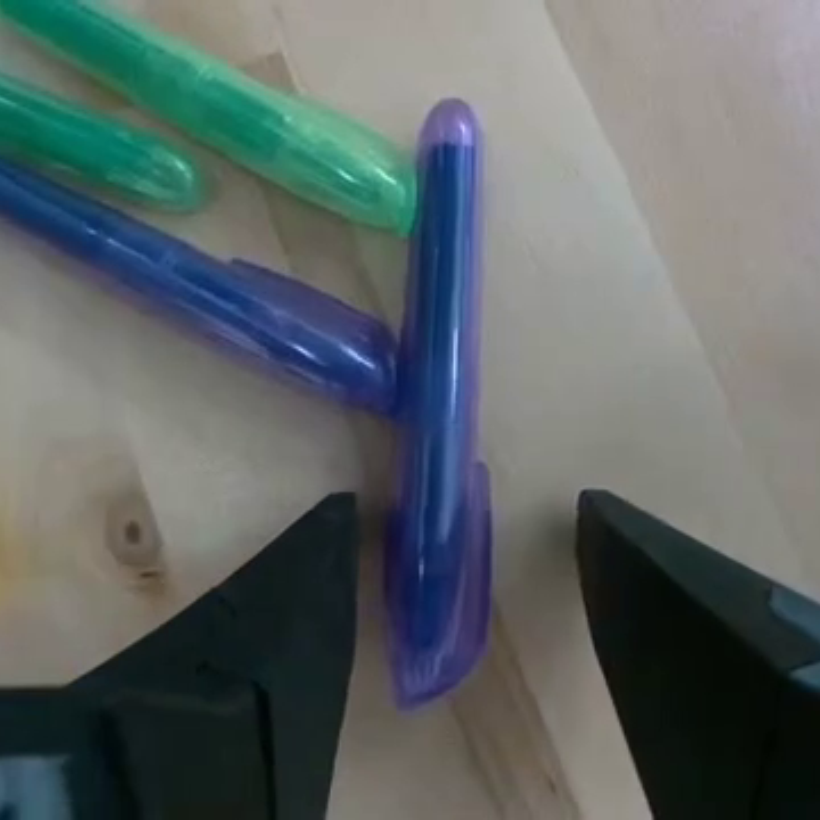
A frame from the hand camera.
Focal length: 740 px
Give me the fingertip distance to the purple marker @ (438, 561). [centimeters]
1.1 cm
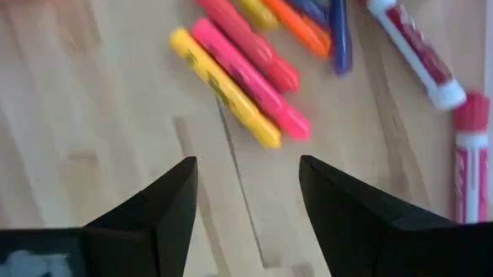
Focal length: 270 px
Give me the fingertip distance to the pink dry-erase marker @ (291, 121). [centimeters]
11.2 cm
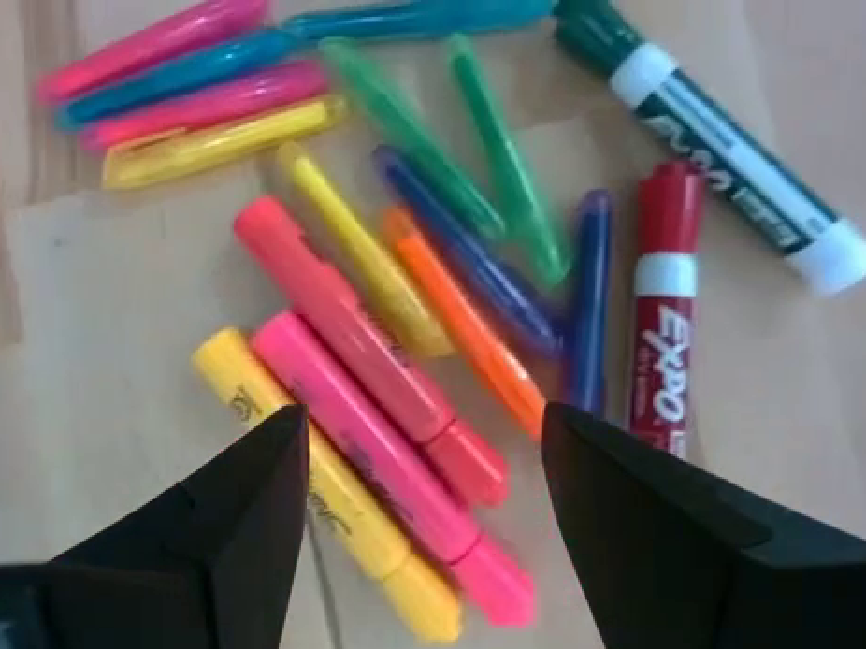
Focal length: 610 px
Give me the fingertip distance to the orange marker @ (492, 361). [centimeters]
8.5 cm
